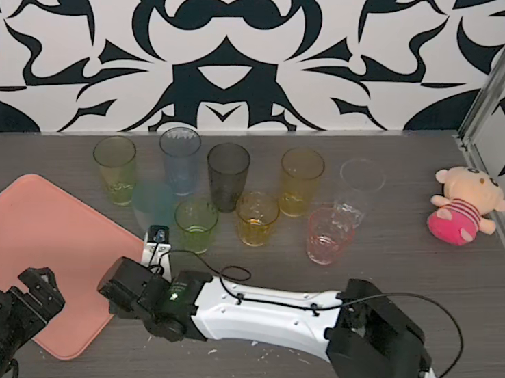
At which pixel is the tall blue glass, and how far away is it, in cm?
(180, 145), 106.6 cm
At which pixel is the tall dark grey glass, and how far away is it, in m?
(228, 163), 1.022 m
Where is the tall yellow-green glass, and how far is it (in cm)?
(114, 155), 101.5 cm
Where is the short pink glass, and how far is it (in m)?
(330, 228), 1.031 m
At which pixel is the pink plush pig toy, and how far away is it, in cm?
(469, 200), 104.0 cm
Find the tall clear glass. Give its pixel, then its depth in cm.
(360, 178), 98.3 cm
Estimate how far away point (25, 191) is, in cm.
112.2
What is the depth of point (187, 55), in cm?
112.9
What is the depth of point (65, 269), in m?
0.735
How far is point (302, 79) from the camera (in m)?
1.176
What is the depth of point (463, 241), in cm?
100.5
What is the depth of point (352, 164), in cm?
100.2
